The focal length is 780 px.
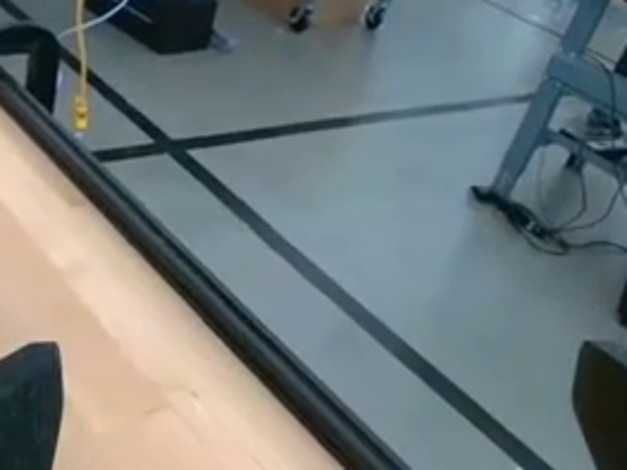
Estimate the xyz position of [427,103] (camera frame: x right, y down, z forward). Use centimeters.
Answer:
(49.4, -57.8, 348.2)

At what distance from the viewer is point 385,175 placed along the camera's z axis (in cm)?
275.8

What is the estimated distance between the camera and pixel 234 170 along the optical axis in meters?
2.481

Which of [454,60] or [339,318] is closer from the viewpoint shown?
[339,318]

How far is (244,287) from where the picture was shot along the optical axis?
6.469 feet

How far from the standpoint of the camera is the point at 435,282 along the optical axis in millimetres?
2256

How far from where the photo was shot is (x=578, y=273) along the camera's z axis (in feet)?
8.390

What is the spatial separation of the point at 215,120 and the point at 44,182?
86.44 inches

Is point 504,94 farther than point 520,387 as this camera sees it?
Yes

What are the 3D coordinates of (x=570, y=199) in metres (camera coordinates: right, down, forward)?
(0.956, -0.133, 3.000)

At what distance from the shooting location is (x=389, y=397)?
70.33 inches

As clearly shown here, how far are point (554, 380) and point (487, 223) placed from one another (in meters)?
0.763

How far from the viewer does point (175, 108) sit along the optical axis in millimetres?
2734

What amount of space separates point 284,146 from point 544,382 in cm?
119.8

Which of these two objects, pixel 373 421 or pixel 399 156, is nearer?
pixel 373 421

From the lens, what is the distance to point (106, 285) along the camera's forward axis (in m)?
0.511

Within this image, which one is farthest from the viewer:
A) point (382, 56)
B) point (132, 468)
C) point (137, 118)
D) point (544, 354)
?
point (382, 56)

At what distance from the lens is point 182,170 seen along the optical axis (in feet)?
7.826

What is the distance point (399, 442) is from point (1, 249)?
4.246 ft

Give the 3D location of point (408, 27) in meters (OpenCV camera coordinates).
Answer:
(0.520, -1.158, 4.400)

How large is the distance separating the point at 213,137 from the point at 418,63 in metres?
1.631

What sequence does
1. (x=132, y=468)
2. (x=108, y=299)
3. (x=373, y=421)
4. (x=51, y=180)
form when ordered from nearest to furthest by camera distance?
(x=132, y=468) < (x=108, y=299) < (x=51, y=180) < (x=373, y=421)

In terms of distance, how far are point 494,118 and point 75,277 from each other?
324.5 cm
